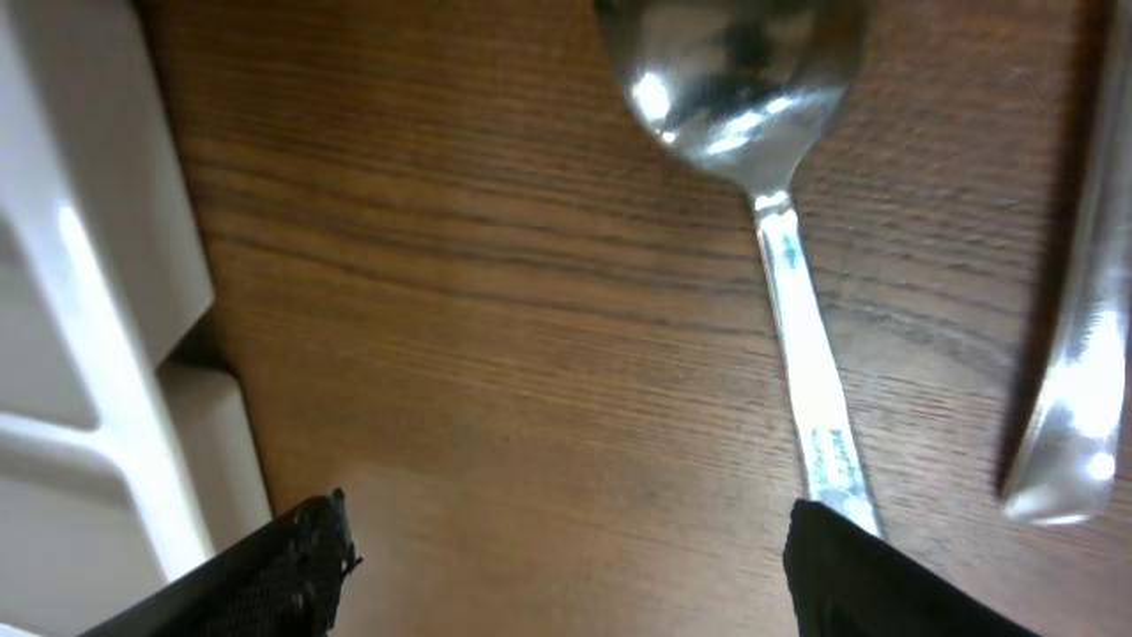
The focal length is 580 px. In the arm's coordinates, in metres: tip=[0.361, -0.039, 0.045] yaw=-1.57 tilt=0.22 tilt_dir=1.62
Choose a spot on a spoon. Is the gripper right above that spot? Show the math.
Spoon: at (733, 68)
Spot straight below the gripper: (610, 360)
Error right in the picture ≈ 0.021 m
Error up in the picture ≈ 0.068 m
Picture right, in the arm's axes = (cos(yaw), sin(yaw)) = (cos(-1.57), sin(-1.57)) = (0.001, -1.000)
Picture up, in the arm's axes = (-sin(yaw), cos(yaw)) = (1.000, 0.001)
Move = error right × picture right + error up × picture up = 0.021 × (0.001, -1.000) + 0.068 × (1.000, 0.001) = (0.068, -0.021) m
Target = tip + move = (0.361, -0.039) + (0.068, -0.021) = (0.429, -0.060) m
Length of the move = √(0.068² + (-0.021)²) = 0.071 m
Lined up (within 0.02 m)? 0.071 ≥ 0.02, so no
